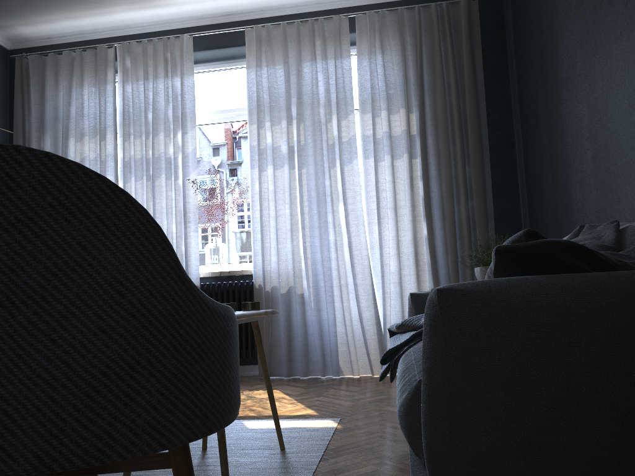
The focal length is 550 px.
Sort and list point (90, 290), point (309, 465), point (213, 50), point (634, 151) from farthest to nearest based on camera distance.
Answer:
1. point (213, 50)
2. point (634, 151)
3. point (309, 465)
4. point (90, 290)

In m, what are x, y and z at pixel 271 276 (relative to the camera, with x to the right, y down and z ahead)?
(-0.35, 0.23, 4.23)

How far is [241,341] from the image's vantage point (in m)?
4.32

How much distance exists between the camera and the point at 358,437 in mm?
2275

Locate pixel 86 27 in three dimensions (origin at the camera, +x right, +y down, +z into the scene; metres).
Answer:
(-1.99, -1.89, 4.74)

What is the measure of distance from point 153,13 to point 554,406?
4.67 m

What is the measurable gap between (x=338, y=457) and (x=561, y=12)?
2537 mm

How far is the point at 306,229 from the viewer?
417 centimetres

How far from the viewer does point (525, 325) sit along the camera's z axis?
2.67 ft

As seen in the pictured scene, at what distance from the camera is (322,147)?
4204mm

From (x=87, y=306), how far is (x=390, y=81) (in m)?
3.75

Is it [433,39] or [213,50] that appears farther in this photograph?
[213,50]

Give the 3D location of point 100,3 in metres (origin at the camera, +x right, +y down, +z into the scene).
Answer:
(-1.73, -1.94, 4.37)

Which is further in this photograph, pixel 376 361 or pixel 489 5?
pixel 489 5

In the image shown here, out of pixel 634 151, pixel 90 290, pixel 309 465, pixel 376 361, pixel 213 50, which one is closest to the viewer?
pixel 90 290

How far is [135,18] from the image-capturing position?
4.63 metres

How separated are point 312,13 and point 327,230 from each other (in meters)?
1.86

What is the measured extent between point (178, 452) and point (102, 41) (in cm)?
471

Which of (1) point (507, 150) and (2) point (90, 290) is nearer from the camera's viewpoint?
(2) point (90, 290)

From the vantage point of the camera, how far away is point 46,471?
0.76 metres

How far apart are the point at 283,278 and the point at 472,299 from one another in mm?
3368

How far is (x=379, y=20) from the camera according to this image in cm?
427

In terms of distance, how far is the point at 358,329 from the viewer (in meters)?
4.08
